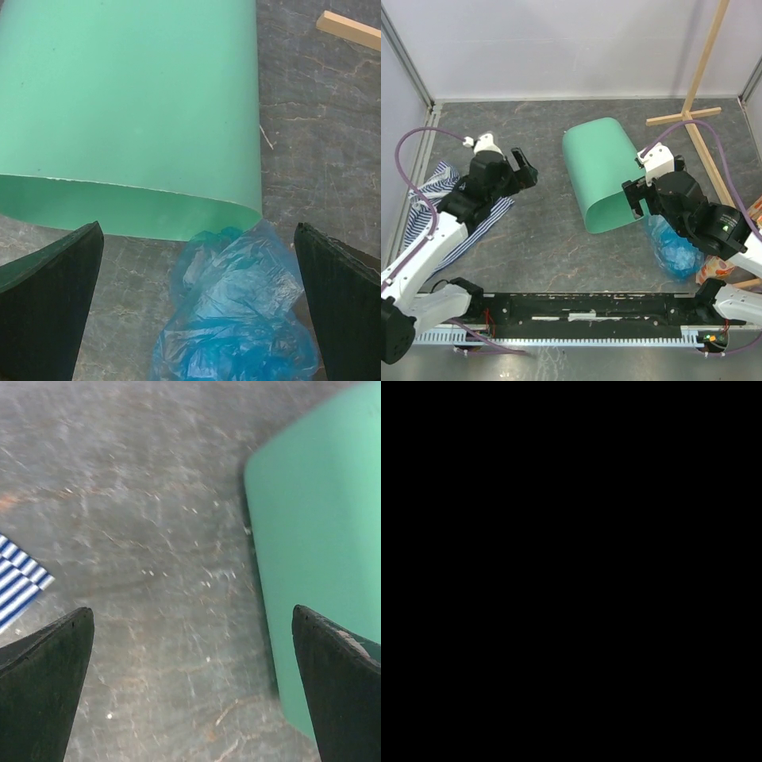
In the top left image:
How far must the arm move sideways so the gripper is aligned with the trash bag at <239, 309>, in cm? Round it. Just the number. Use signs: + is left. -3
